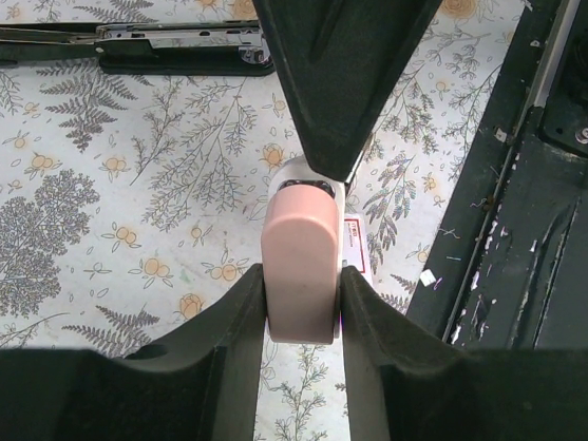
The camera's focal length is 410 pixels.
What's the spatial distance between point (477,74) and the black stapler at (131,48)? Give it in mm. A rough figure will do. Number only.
309
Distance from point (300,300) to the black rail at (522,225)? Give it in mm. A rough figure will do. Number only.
286
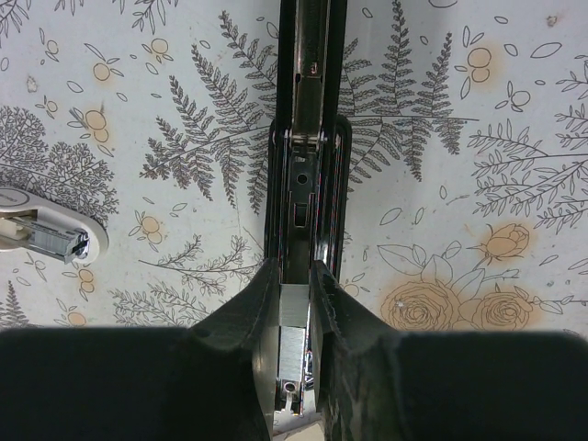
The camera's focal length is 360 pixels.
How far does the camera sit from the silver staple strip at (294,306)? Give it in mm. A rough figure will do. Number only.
169
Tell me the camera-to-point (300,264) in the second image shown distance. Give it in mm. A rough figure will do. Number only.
161
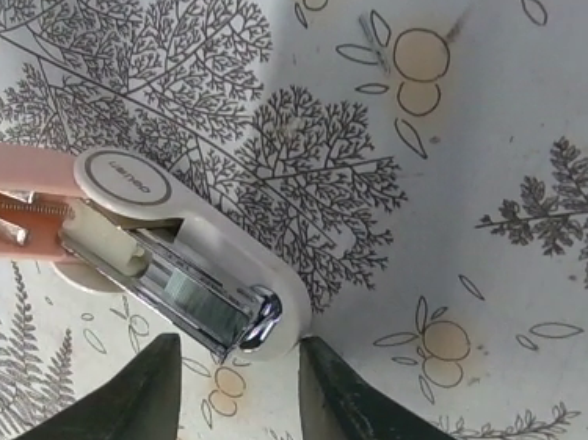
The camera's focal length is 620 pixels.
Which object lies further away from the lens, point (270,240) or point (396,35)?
point (270,240)
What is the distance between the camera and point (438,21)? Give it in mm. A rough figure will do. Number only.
119
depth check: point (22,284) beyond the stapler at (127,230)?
yes
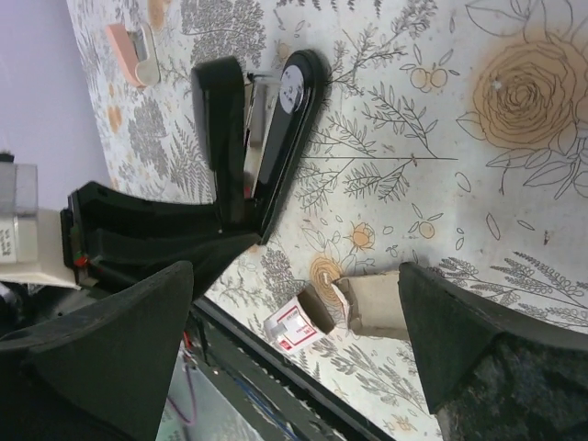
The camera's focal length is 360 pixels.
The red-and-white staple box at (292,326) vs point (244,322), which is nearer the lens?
red-and-white staple box at (292,326)
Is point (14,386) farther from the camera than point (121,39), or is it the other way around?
point (121,39)
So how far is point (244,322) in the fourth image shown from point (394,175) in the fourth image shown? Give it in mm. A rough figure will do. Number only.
271
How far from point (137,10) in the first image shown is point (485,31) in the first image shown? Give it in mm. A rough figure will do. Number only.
332
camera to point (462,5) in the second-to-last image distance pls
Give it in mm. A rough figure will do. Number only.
117
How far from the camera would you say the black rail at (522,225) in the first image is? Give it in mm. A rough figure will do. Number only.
338
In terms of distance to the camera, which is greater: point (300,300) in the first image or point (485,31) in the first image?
point (485,31) in the first image
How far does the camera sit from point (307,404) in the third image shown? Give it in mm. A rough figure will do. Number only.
124
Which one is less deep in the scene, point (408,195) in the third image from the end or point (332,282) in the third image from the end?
point (332,282) in the third image from the end
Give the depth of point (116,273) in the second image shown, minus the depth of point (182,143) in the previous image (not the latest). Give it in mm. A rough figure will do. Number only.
64
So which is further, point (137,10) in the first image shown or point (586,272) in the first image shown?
point (137,10) in the first image shown
